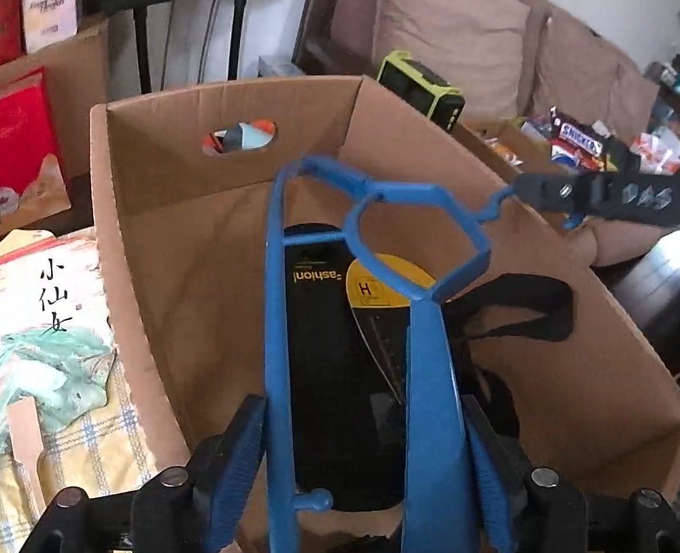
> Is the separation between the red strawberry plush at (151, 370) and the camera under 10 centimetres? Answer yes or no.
not in frame
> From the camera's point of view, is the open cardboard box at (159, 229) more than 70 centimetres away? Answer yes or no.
no
